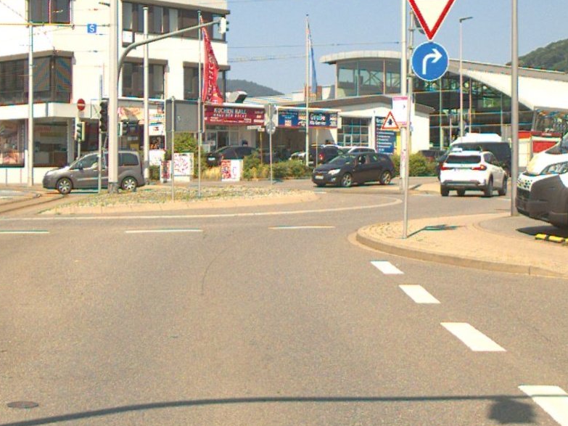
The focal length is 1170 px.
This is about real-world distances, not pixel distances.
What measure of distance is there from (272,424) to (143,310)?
4.97m

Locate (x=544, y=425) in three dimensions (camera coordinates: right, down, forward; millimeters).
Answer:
(1479, 1149, 6820)

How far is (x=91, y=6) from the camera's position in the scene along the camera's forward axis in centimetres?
6763

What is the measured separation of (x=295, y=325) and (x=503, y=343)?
1896 mm

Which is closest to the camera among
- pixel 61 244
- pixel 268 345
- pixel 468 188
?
pixel 268 345

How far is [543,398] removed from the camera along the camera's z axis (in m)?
7.48

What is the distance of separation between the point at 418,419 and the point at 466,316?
13.8 feet

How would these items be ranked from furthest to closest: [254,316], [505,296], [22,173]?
1. [22,173]
2. [505,296]
3. [254,316]

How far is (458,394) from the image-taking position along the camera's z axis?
7.54 meters

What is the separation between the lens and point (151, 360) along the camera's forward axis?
873cm

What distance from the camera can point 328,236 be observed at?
20980 millimetres

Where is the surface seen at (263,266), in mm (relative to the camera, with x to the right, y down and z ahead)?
(-281, 686, 15878)

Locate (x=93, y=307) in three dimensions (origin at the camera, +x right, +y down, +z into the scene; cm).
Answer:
(-194, 91, 1188)

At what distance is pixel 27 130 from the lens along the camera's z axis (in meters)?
67.7

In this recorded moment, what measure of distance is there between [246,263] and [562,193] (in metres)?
5.45

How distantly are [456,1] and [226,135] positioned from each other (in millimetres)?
55883

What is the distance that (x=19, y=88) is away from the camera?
72.8 meters

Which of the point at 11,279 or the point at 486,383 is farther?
the point at 11,279

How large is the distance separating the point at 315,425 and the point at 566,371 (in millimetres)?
2473

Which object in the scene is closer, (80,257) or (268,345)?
(268,345)

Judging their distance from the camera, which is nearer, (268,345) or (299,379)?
(299,379)

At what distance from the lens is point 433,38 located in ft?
61.9

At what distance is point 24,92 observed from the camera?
72.8 m
